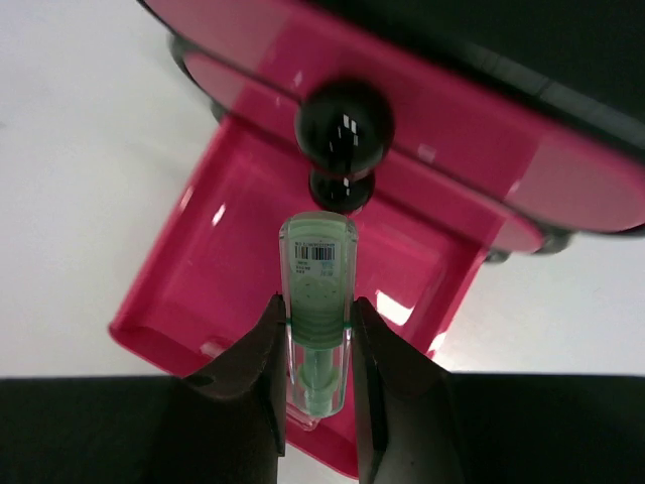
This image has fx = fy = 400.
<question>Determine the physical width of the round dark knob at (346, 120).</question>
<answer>0.027m</answer>
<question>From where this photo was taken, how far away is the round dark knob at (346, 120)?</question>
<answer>0.110m</answer>
